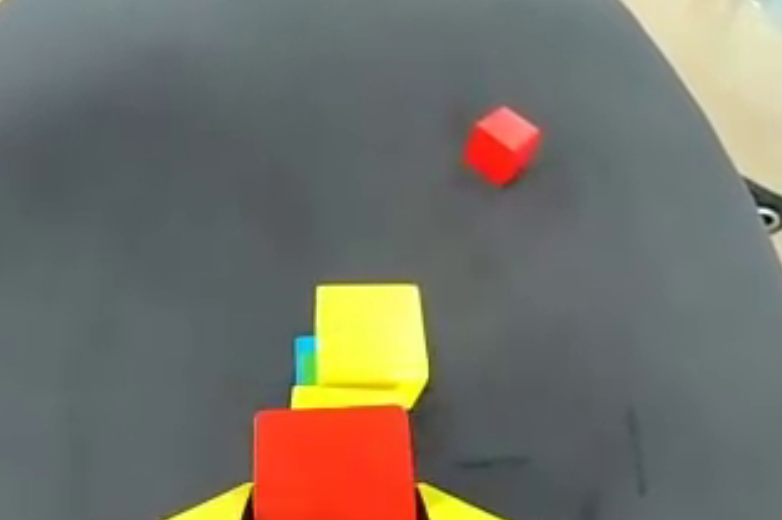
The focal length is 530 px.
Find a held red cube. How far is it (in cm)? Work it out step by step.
Pixel: (334, 481)
Edge pixels: (252, 488), (413, 481)
Size in the image = √((413 − 252)² + (488 − 481)²) = 161 px
Physical size ≈ 3.3 cm
Distance from the camera = focal length × physical size / size in the image = 530 × 3.3 / 161 = 10.9 cm
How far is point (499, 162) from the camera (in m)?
0.28
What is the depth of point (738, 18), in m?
2.15
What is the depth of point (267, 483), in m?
0.10
